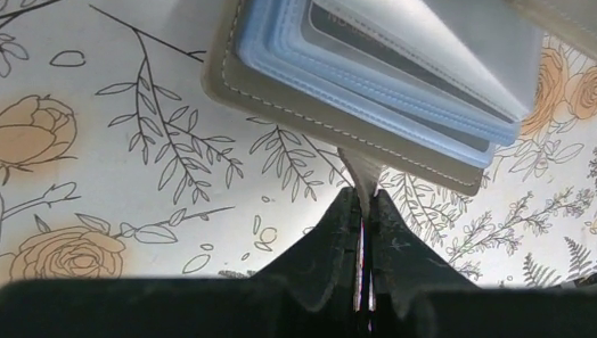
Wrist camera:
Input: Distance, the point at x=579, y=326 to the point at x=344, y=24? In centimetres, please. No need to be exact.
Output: 9cm.
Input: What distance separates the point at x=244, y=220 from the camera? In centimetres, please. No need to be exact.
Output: 16cm.
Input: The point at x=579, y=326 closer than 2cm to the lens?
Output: No.
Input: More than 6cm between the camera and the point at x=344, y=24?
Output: Yes.
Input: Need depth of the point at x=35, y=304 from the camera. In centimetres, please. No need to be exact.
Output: 4cm.
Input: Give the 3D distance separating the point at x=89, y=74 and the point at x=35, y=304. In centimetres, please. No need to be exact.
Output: 10cm.
